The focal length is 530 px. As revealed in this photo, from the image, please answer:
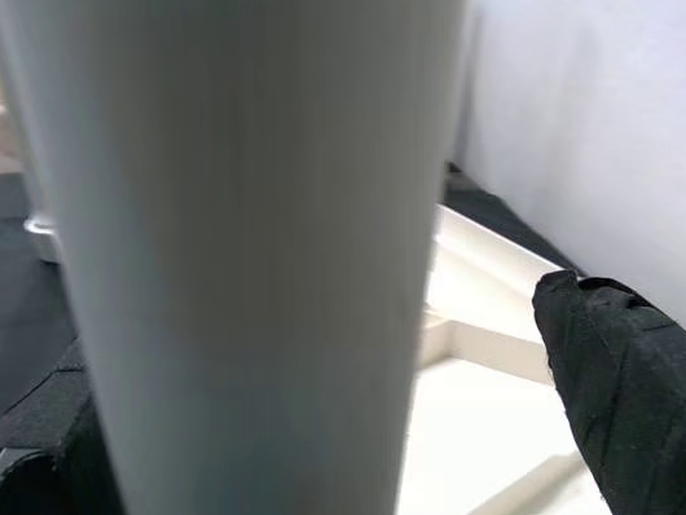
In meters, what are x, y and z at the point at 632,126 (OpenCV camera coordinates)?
(0.249, -0.114, 0.458)

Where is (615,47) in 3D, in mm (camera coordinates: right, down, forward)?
(241, -187, 466)

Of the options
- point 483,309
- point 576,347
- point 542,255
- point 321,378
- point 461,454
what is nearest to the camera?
point 321,378

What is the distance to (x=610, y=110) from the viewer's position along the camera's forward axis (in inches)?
18.90

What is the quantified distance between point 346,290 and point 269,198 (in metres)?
0.014

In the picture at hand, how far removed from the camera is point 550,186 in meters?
0.565

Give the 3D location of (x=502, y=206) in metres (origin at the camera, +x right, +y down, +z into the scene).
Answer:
(0.191, -0.062, 0.635)

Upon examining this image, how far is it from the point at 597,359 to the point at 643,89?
0.448m

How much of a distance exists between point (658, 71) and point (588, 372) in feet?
1.444

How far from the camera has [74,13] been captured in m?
0.053

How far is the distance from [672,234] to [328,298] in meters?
0.461

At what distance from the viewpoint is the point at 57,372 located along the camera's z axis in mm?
68

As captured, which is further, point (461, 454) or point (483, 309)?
point (483, 309)

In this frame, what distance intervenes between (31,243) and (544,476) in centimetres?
54.0

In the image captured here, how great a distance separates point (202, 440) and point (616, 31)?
0.525 m

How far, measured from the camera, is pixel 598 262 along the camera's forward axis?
50.8 cm

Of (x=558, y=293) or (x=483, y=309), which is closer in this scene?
(x=558, y=293)

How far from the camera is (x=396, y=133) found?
52mm

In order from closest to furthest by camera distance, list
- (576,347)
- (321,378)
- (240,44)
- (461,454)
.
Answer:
(240,44) → (321,378) → (576,347) → (461,454)

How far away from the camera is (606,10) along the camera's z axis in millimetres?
471

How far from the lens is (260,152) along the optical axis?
4.4 centimetres

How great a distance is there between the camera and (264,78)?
4.2 cm
